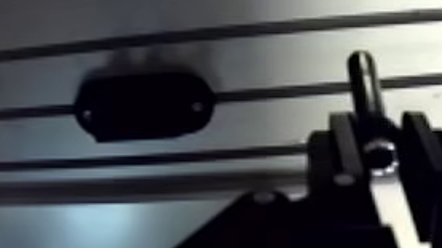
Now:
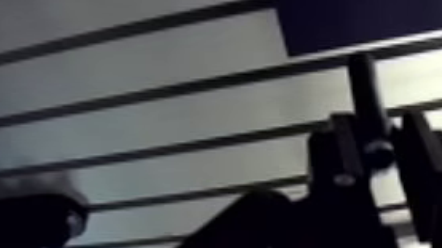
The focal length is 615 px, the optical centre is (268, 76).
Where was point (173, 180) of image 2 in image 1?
[322, 64]
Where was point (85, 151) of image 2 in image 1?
[241, 15]
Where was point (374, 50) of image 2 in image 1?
out of view
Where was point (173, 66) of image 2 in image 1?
out of view
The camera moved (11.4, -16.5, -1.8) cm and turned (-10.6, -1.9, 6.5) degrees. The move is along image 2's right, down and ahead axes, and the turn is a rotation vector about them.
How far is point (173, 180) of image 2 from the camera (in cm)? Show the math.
Match in image 1: (322, 64)
Lens distortion: small
With the camera's turn undone = (322, 64) rotated by (10.6, 1.9, -6.5) degrees = (336, -59)
Shift in y = -59 - 180 = -239 px
Pixels from centre = -59 - 76 = -135 px
Depth = (focal length × move down - pixels from centre × move ahead) / shift = (615 × (-16.5) - (-135) × (-1.8)) / (-239) = (-10147.5 - 243) / (-239) = -10390.5 / (-239) = 43.5 cm
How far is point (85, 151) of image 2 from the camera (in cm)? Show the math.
Match in image 1: (241, 15)
Lens distortion: too large to triangulate
Depth by eye ≈ 41.3 cm
